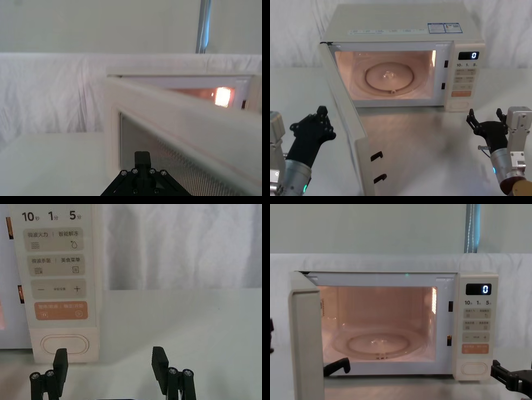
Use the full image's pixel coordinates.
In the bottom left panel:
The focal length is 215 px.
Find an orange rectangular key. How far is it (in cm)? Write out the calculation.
Position in the image: (62, 310)
Endpoints: (34, 310), (87, 310)
Span in pixels = 87 − 34 = 53 px
Real span ≈ 5.9 cm
Distance from the camera = focal length × real span / span in pixels = 215 × 5.9 / 53 = 23.9 cm
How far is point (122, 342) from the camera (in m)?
0.326
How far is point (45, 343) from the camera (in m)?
0.257
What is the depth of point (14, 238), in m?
0.210
